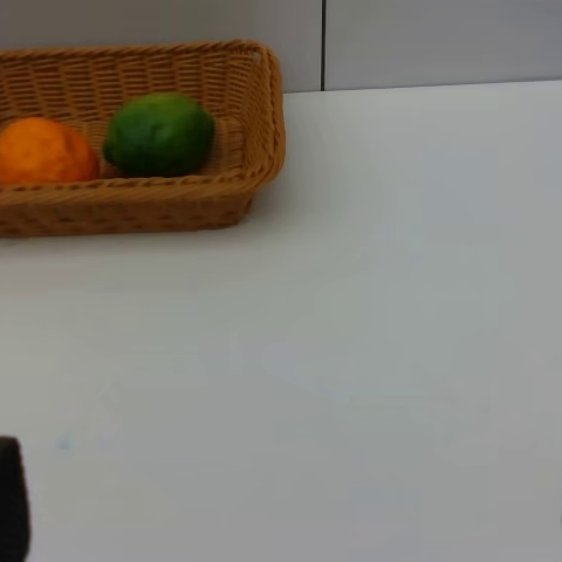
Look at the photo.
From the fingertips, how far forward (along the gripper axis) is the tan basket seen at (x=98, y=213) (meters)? 0.405 m.
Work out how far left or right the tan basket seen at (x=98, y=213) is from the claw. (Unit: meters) Left by 0.119 m.
